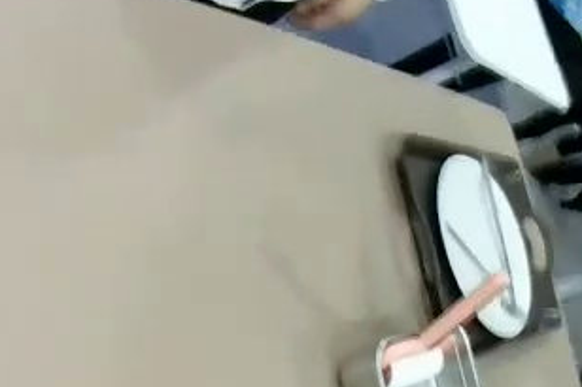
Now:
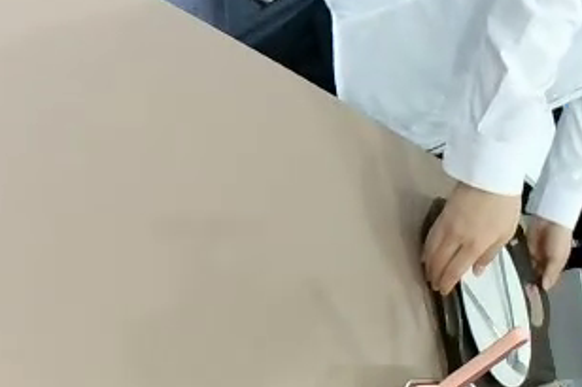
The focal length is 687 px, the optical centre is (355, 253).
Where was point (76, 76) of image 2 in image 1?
out of view
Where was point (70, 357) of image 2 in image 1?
out of view
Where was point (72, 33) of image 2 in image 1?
out of view
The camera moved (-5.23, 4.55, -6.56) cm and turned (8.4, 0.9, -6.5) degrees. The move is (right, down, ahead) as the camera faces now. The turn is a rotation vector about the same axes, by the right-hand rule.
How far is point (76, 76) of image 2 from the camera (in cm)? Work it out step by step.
Match in image 1: out of view, so can't triangulate
Depth by eye ≈ 48.0 cm
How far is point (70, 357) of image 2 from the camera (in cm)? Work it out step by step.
Match in image 1: out of view, so can't triangulate
Depth by eye ≈ 41.9 cm
